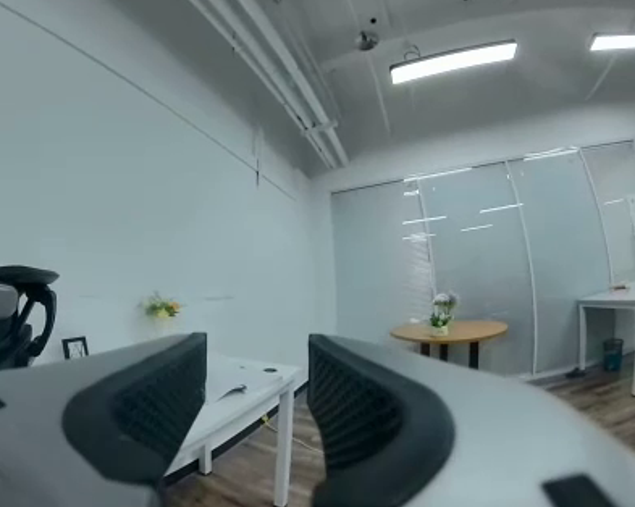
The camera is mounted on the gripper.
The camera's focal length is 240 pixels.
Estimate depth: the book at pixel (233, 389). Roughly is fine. about 0.8 metres
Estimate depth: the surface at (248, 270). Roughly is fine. about 1.8 metres
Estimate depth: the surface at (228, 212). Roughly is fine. about 1.6 metres
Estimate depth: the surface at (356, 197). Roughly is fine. about 3.2 metres
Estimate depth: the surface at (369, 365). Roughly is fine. about 0.1 metres
